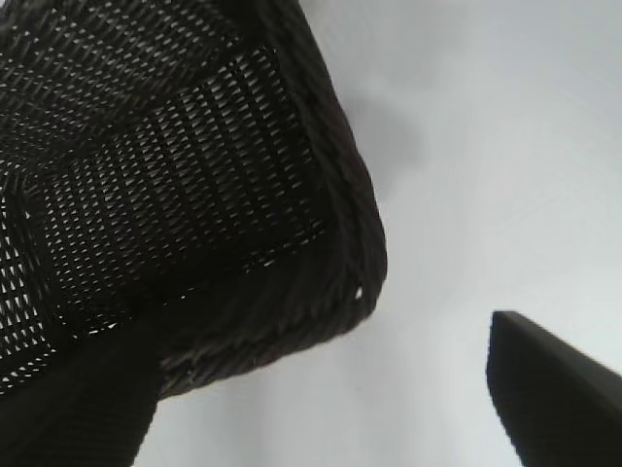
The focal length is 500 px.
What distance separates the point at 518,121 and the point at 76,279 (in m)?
0.368

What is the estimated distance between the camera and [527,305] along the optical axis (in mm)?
319

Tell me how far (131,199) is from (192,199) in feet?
0.187

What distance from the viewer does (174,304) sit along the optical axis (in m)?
0.393

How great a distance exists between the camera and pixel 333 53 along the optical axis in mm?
349

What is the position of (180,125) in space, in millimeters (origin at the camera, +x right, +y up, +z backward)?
(-105, 73, -396)

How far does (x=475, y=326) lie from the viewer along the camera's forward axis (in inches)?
12.83

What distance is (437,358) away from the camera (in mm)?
330

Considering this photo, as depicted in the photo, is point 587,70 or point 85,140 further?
point 85,140

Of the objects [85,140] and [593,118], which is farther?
[85,140]

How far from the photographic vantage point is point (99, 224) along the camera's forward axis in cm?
42.2

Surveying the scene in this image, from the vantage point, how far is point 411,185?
0.332m

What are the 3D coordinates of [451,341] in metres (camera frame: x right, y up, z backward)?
(0.091, -0.081, -0.328)

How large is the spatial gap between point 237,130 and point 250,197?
5.1 centimetres

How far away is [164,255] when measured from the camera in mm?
404

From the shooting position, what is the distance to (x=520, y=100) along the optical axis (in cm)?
31.6

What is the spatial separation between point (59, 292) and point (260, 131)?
22.8cm

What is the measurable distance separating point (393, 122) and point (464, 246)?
0.094 m

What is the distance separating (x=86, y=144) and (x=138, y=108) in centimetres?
5.8

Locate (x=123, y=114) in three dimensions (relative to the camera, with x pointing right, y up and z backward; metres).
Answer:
(-0.151, 0.084, -0.404)
